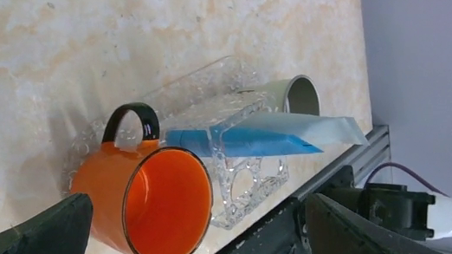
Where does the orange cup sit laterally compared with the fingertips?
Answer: About 4.5 cm left, I think.
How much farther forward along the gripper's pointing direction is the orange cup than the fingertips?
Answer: 11.0 cm or so.
